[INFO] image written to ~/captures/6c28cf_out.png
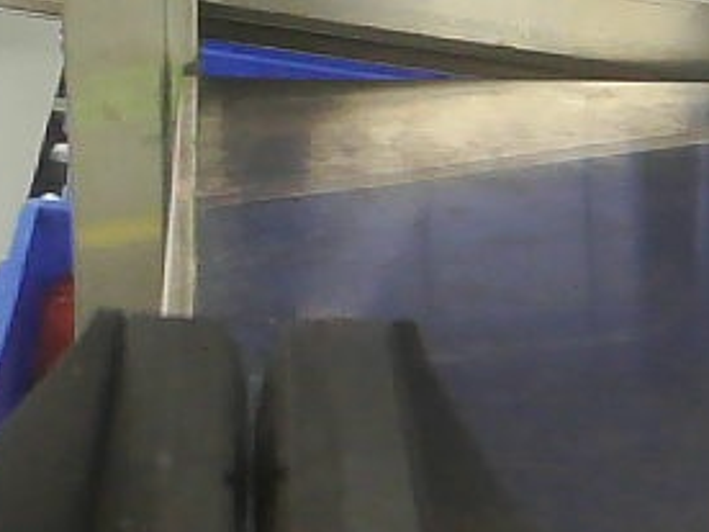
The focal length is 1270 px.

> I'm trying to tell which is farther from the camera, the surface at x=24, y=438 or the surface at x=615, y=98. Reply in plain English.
The surface at x=615, y=98 is farther.
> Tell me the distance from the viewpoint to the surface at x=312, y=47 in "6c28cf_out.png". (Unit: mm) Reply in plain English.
Around 622 millimeters.
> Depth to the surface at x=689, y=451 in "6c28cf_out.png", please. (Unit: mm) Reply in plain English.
350 millimeters from the camera.
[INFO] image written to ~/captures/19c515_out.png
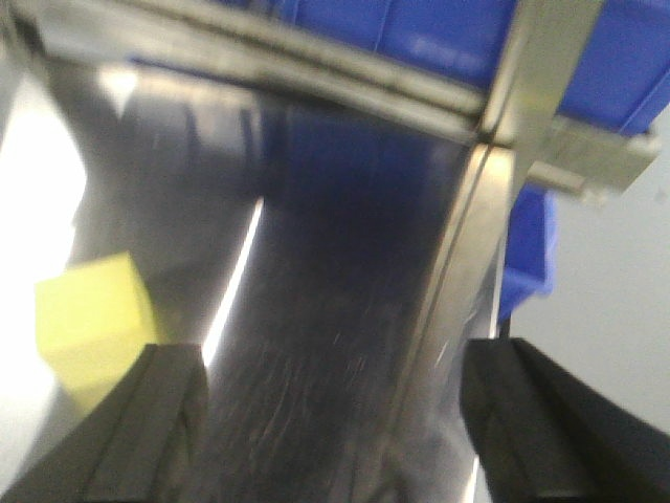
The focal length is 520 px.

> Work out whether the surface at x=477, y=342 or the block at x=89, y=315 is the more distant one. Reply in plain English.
the block at x=89, y=315
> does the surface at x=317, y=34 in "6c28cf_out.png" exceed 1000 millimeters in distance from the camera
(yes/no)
no
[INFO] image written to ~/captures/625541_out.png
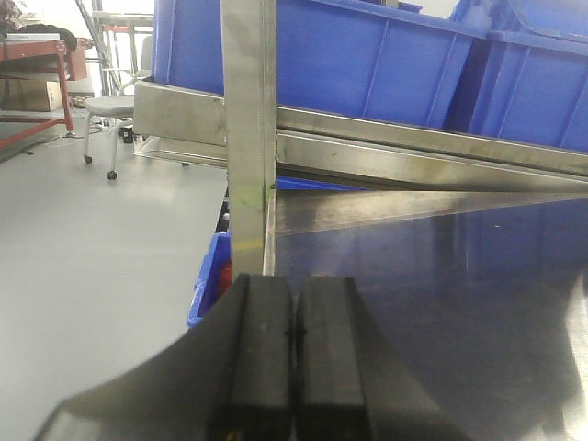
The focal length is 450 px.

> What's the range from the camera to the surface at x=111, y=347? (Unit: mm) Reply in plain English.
It's about 1348 millimeters away.
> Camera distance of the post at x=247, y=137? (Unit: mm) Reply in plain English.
About 580 millimeters from the camera.
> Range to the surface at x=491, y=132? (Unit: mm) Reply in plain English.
Roughly 676 millimeters from the viewpoint.
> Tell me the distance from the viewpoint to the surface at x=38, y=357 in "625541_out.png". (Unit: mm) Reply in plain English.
Estimated at 1301 millimeters.
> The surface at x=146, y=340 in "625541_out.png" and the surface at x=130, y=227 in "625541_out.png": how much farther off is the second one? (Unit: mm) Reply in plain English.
Roughly 669 millimeters.
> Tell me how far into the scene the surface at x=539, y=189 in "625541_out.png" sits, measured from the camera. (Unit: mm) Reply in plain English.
The camera is 641 millimeters from the surface at x=539, y=189 in "625541_out.png".
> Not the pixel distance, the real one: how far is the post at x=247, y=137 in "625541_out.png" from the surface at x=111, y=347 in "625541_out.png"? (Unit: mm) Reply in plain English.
About 1034 millimeters.
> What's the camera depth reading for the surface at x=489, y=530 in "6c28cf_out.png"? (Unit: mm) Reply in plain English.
Approximately 89 millimeters.
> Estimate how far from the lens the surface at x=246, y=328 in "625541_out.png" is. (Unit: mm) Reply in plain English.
It's about 91 millimeters away.
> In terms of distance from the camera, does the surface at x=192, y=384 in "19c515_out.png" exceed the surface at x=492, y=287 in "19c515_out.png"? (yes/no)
no
